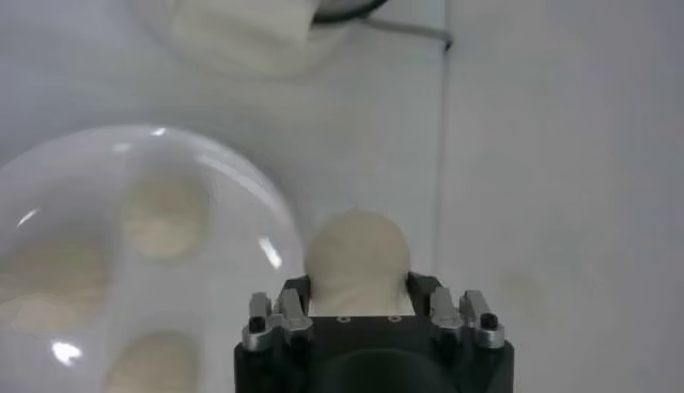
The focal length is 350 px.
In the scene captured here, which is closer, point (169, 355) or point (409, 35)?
point (169, 355)

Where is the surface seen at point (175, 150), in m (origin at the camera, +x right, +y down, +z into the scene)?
(-0.171, -0.054, 0.356)

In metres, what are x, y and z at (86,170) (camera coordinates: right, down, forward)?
(-0.242, -0.031, 0.326)

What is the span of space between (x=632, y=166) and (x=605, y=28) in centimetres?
31.3

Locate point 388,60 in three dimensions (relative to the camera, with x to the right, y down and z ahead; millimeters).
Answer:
(63, -207, 509)

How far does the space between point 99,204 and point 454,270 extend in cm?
46.5

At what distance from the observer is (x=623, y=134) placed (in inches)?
30.66

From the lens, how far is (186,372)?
0.36m

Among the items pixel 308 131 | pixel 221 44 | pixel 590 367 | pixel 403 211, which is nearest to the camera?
pixel 221 44

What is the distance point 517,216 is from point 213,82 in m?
0.52

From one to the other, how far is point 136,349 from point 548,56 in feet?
2.66

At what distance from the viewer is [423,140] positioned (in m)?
0.53

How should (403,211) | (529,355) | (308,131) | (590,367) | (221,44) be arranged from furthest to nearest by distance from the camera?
(590,367)
(529,355)
(403,211)
(308,131)
(221,44)

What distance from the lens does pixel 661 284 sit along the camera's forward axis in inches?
32.08

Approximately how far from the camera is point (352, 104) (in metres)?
0.48

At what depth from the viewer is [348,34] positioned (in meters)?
0.48

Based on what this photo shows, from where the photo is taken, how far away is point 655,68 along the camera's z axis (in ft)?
2.85

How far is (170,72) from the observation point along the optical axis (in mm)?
378

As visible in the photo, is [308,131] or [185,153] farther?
[308,131]

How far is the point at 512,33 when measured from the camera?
634 millimetres

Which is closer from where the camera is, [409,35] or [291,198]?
[291,198]

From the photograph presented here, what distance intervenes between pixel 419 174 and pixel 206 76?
12.26 inches

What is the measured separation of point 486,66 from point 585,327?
52.9cm
